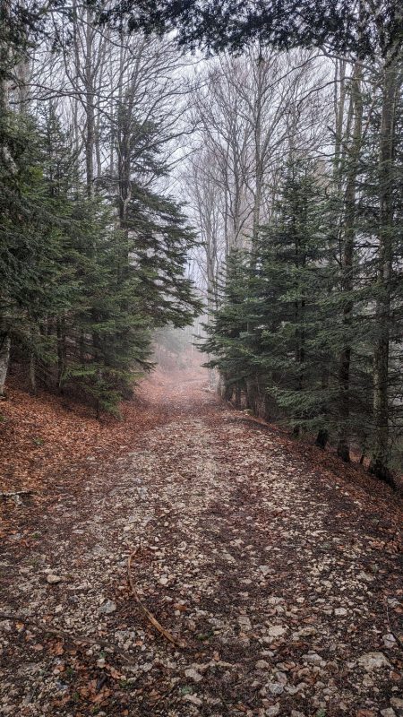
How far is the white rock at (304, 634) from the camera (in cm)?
311.9
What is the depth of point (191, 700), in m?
2.502
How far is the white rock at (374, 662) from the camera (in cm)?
280.3
